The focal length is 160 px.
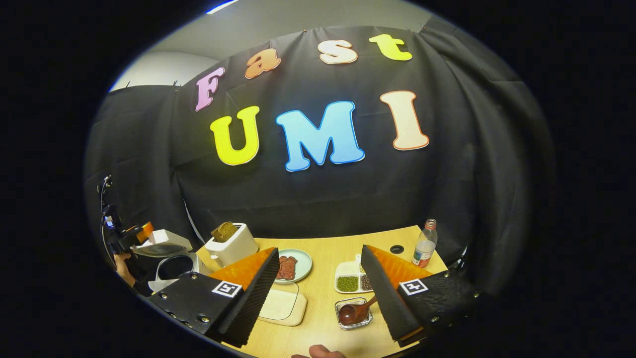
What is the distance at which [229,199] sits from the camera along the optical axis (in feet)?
2.521

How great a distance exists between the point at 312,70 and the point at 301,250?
0.906 m

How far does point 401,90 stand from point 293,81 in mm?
492

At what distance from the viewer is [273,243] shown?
0.706 m

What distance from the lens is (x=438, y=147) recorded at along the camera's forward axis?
0.549m

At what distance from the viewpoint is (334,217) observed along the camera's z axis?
716mm

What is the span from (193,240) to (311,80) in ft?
4.033

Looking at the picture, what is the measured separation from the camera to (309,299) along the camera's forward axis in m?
0.360

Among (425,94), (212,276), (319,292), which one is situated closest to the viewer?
(212,276)

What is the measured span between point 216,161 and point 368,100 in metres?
0.798

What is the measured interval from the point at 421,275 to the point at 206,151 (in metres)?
0.936

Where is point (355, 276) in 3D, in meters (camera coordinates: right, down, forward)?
(0.116, 0.343, 0.422)

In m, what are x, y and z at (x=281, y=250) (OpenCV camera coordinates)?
(-0.158, 0.326, 0.605)

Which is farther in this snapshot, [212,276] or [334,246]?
[334,246]

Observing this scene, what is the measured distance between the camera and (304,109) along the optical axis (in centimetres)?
62.3

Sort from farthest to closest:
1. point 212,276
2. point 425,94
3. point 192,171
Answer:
1. point 192,171
2. point 425,94
3. point 212,276

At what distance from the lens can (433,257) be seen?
0.397 metres

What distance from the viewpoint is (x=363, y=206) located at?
681 millimetres

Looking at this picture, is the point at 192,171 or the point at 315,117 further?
the point at 192,171

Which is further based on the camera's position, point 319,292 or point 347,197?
point 347,197

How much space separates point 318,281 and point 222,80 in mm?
1163

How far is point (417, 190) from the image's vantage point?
0.621 metres

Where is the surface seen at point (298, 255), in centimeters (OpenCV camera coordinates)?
(-8.3, 33.5, 57.9)
